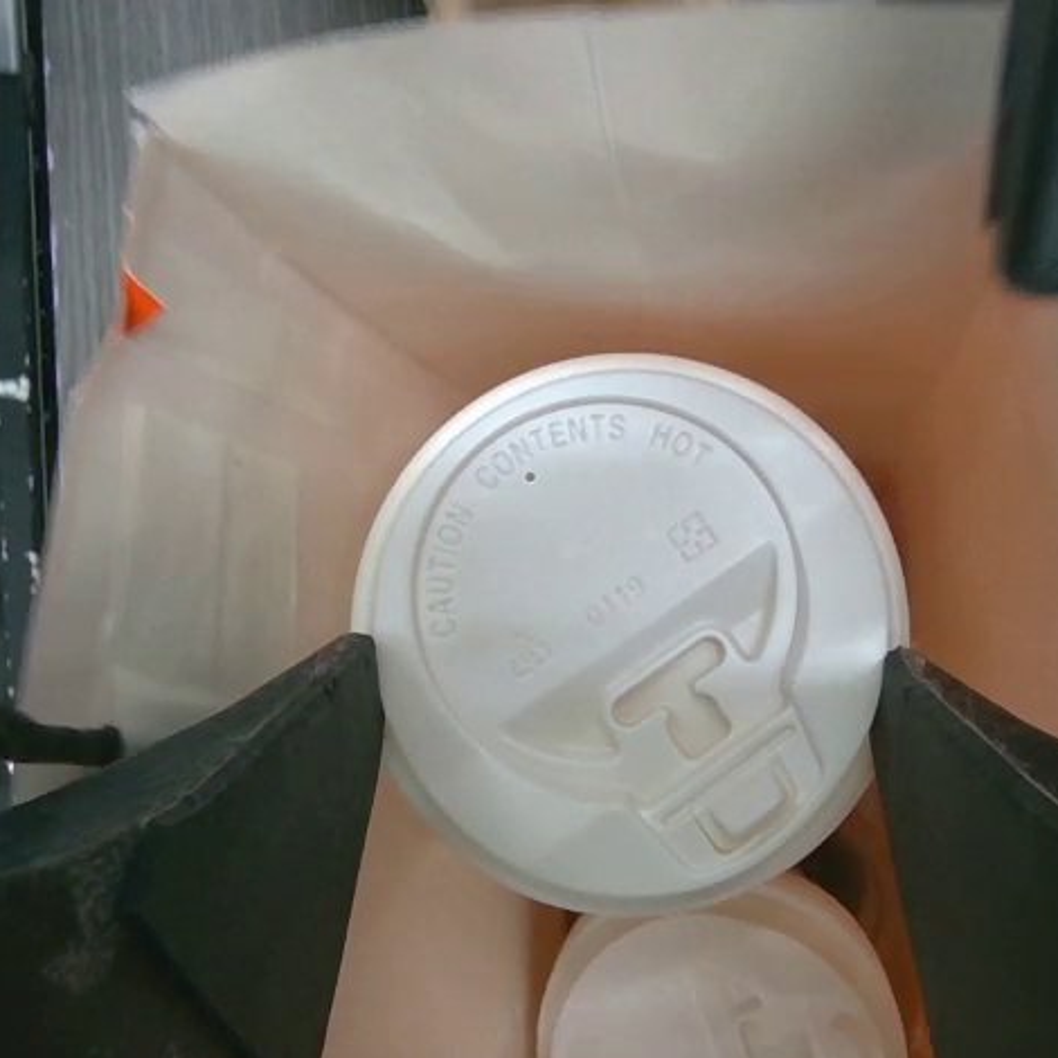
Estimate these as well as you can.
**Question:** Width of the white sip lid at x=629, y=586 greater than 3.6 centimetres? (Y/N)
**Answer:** Y

